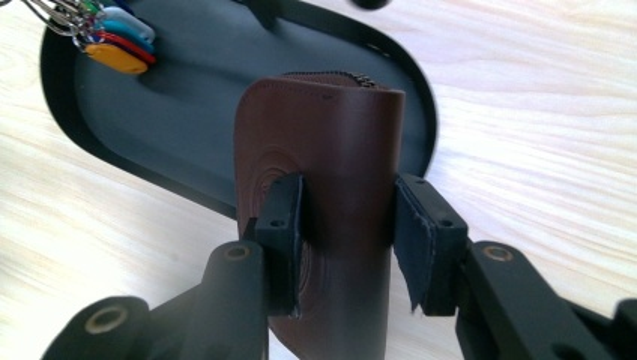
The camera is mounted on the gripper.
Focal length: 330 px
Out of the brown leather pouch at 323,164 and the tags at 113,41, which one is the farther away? the tags
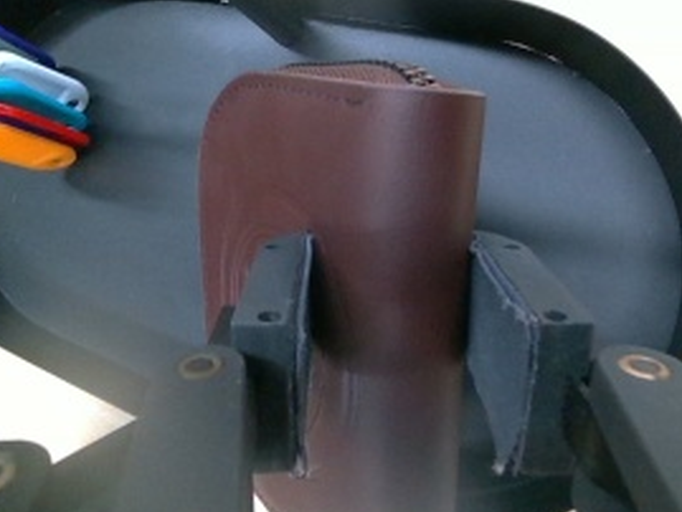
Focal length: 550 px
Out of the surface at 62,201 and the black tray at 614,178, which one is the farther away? the surface at 62,201
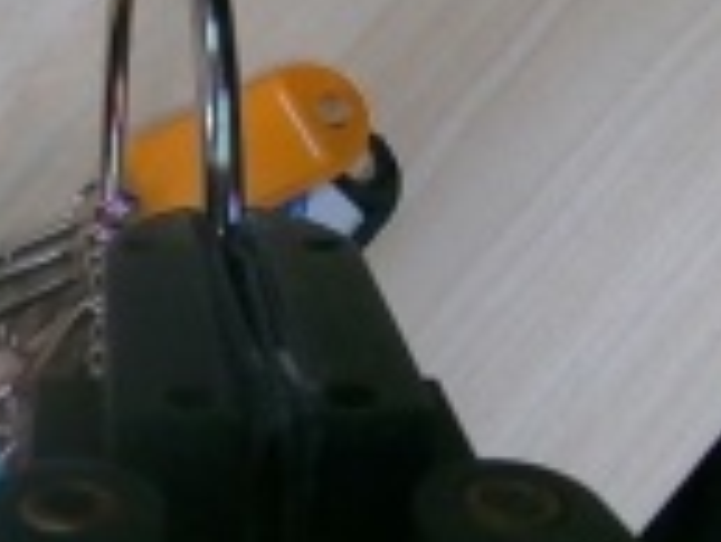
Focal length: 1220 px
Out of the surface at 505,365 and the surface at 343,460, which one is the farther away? the surface at 505,365
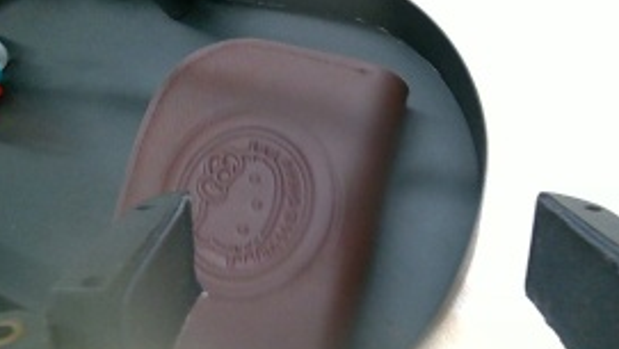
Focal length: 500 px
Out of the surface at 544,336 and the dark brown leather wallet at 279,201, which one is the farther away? the dark brown leather wallet at 279,201
